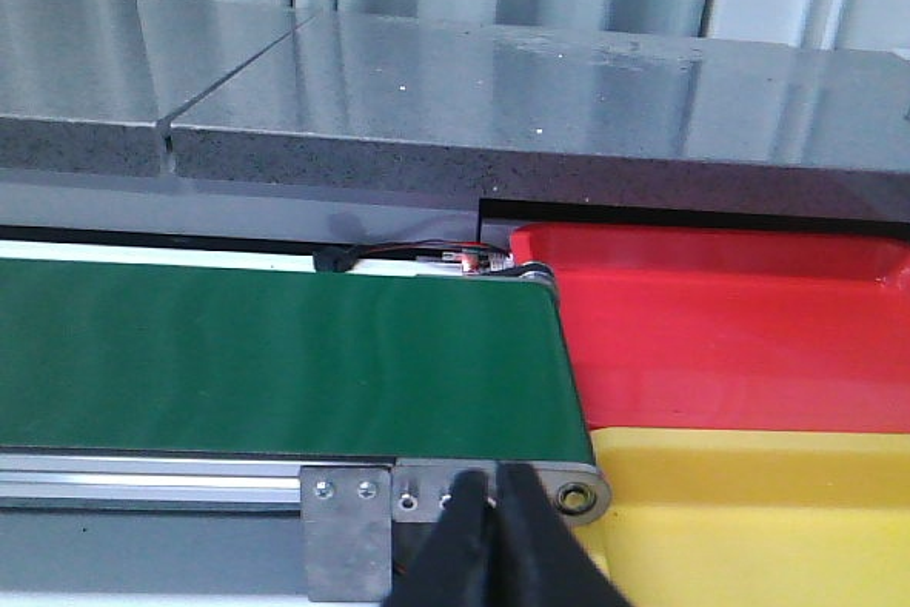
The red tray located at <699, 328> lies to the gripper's right.
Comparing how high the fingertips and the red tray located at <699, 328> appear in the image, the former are lower.
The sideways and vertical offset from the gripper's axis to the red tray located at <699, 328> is 147 mm right and 120 mm down.
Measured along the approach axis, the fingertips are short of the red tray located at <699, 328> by 393 mm.
